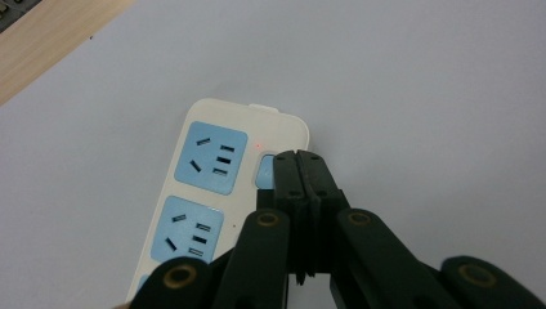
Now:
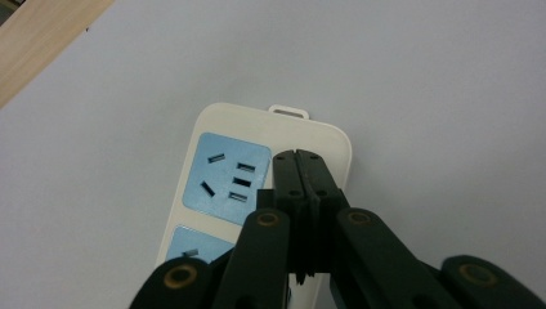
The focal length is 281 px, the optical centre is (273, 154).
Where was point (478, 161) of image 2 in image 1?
[409, 149]
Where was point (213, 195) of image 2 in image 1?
[199, 170]
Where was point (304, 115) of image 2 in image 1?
[276, 112]
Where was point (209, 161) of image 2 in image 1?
[197, 144]
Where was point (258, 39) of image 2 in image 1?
[240, 51]
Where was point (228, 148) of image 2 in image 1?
[213, 134]
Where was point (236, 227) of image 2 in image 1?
[218, 196]
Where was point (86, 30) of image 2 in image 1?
[90, 38]
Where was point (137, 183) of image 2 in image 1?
[131, 169]
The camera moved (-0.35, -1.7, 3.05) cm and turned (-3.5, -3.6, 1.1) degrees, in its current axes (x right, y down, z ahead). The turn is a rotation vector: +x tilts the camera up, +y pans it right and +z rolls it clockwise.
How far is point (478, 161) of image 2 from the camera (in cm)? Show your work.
In image 1: (409, 149)
Lens distortion: small
With the camera's turn undone = (409, 149) rotated by (3.5, 3.6, -1.1) degrees = (432, 128)
Parallax in x = 432 - 478 = -46 px
Pixels from centre = 432 - 273 = 159 px
Depth = (focal length * move right - pixels from centre * move ahead) / parallax = (281 * (-0.35) - 159 * 3.05) / (-46) = (-98.35 - 484.95) / (-46) = -583.3 / (-46) = 12.7 cm
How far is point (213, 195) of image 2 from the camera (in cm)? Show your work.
In image 1: (199, 170)
Lens distortion: small
With the camera's turn undone = (199, 170) rotated by (3.5, 3.6, -1.1) degrees = (218, 154)
Parallax in y = 154 - 195 = -41 px
Pixels from centre = 154 - 154 = 0 px
Depth = (focal length * move down - pixels from centre * move ahead) / parallax = (281 * (-1.7) - 0 * 3.05) / (-41) = (-477.7 - 0) / (-41) = -477.7 / (-41) = 11.7 cm
